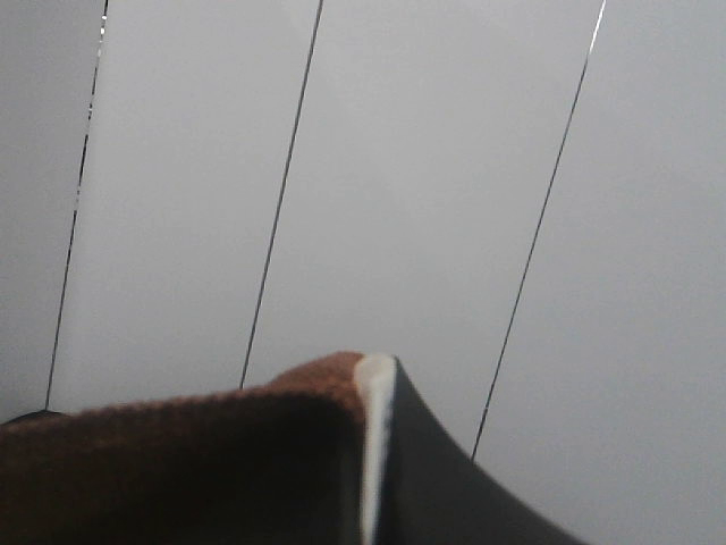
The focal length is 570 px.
Can you tell how far the spot at (68, 243) is from the camera? Reply in plain English.
=> The spot at (68, 243) appears at a camera distance of 98.0 cm.
What distance separates the spot at (450, 245) from the camera? Reply in plain English.
=> The spot at (450, 245) lies at roughly 83.7 cm from the camera.
Nearer to camera: the spot at (339, 160), or the spot at (112, 333)? Reply in plain English.
=> Of the spot at (339, 160) and the spot at (112, 333), the one in front from the camera's view is the spot at (339, 160).
